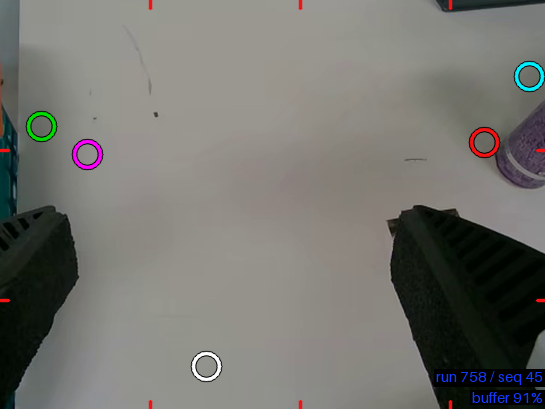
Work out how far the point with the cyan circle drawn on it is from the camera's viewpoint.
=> ~19.2 inches.
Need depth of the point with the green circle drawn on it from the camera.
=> ~15.9 inches.
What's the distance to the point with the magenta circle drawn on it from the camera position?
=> ~15.6 inches.
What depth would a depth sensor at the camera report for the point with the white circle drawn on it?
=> ~13.1 inches.
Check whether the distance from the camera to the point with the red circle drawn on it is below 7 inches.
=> Nope.
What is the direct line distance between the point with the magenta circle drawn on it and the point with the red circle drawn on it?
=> ~15.3 inches.
